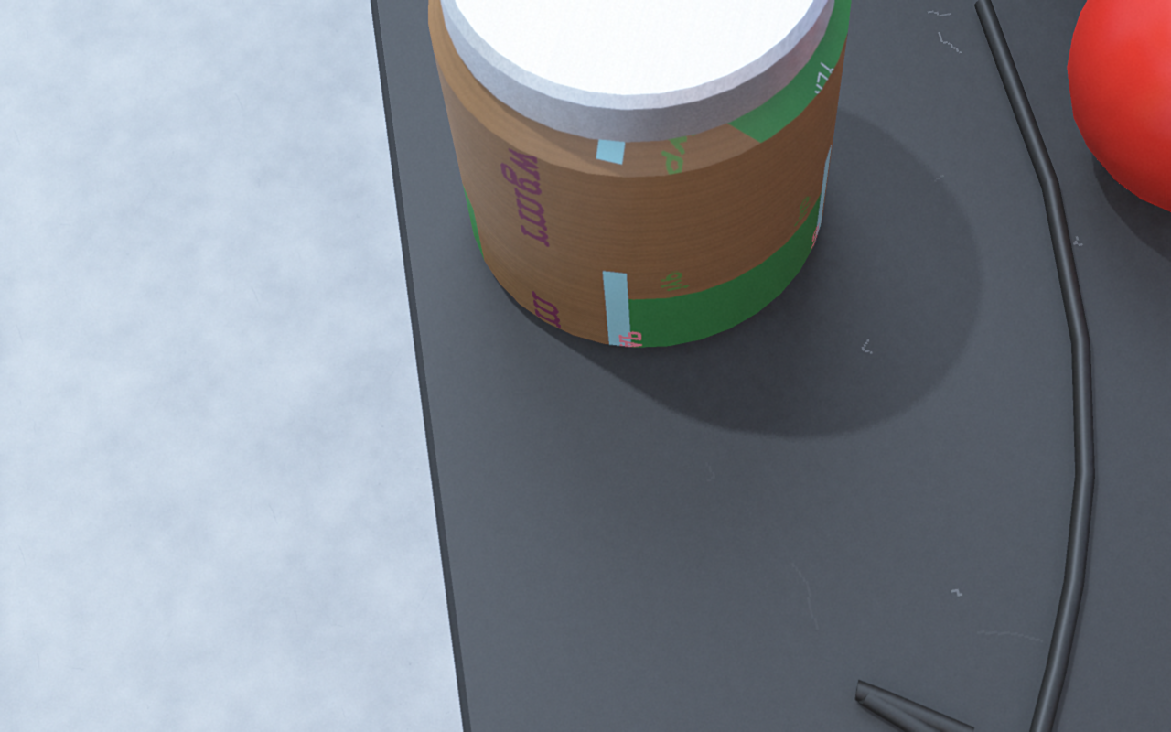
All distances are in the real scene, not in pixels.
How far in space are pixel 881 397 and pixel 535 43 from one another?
0.127m

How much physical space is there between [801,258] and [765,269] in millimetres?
20

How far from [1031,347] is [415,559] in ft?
2.848

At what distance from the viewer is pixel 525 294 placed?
1.318 ft

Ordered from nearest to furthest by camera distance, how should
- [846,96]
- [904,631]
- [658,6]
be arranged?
[658,6]
[904,631]
[846,96]

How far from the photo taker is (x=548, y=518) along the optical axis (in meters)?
0.392

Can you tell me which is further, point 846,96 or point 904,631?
point 846,96

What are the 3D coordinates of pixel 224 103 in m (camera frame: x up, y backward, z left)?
(0.214, -1.411, 0.294)

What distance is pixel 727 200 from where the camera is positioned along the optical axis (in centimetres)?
35.1

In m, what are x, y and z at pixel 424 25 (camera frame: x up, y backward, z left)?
(0.089, -0.454, 0.042)

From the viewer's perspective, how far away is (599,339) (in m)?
0.402

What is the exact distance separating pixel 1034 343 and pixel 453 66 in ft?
0.503

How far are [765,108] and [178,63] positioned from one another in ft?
3.847

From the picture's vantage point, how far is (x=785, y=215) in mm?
374

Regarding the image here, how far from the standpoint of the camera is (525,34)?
328 millimetres

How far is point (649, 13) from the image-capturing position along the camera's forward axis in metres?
0.329

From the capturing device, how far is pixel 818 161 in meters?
0.372

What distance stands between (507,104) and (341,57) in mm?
1123

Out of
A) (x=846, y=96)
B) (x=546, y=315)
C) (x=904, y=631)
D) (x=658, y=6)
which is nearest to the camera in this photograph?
(x=658, y=6)

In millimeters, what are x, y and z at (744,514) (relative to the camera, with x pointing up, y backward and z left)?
(-33, -390, -36)

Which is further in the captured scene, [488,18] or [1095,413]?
[1095,413]

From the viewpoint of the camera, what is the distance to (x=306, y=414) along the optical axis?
1285mm
